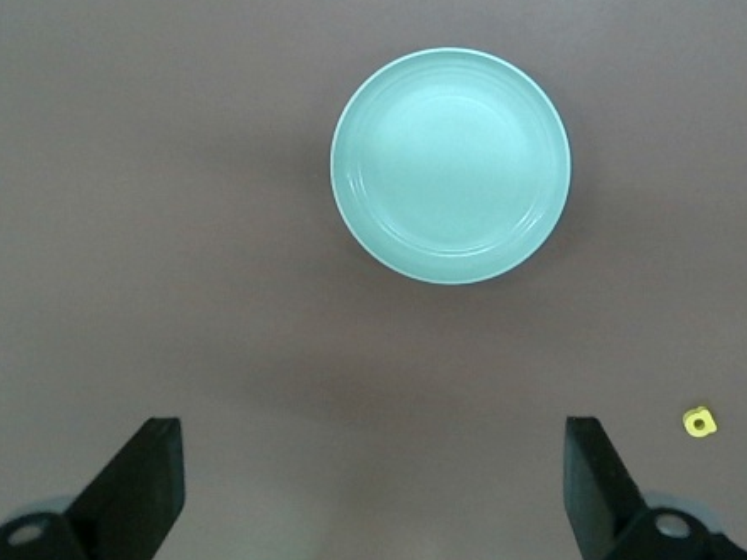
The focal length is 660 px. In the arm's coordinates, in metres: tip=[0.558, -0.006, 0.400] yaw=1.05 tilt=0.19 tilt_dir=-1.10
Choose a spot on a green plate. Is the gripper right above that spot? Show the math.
Green plate: at (451, 144)
Where the gripper would land: (452, 144)
Offset right in the picture: about -0.001 m
Offset up in the picture: about 0.000 m
Picture right, in the arm's axes = (cos(yaw), sin(yaw)) = (cos(1.05), sin(1.05)) = (0.498, 0.867)
Picture up, in the arm's axes = (-sin(yaw), cos(yaw)) = (-0.867, 0.498)
Move = offset right * picture right + offset up * picture up = -0.001 * (0.498, 0.867) + 0.000 * (-0.867, 0.498) = (0.000, -0.001) m
New position = tip + move = (0.558, -0.006) + (0.000, -0.001) = (0.558, -0.007) m
Distance to move = sqrt(0.000^2 + (-0.001)^2) = 0.001 m
Lined up (within 0.02 m)? 0.001 < 0.02, so yes
